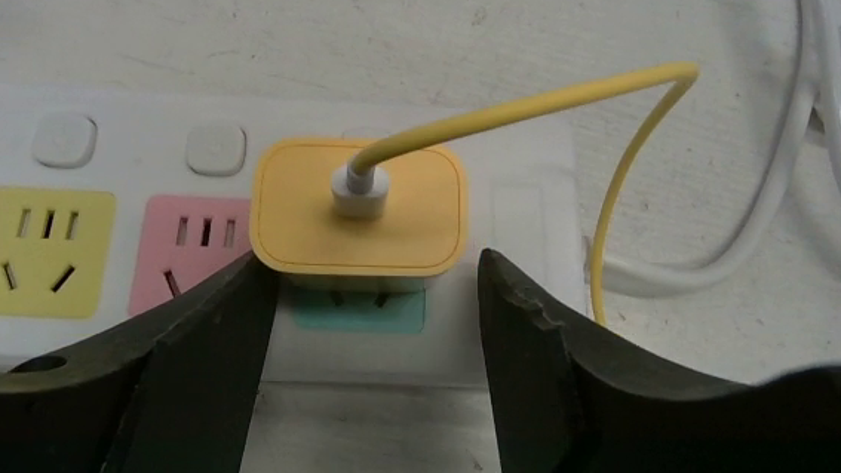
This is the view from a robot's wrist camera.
Hand placement for shoving the white power strip at (135, 125) away from the gripper: right or left side of it, from the camera's view?
a) right
b) left
a
Trimming the image from the top edge downward, which of the square yellow plastic plug at (359, 224) or the white power strip at (135, 125) stays visible longer?
a) the square yellow plastic plug
b) the white power strip
a
If the square yellow plastic plug at (359, 224) were in the middle of the frame, which direction, right or left, would the camera turn to put the white power strip at (135, 125) there instead?
a) right
b) left
b
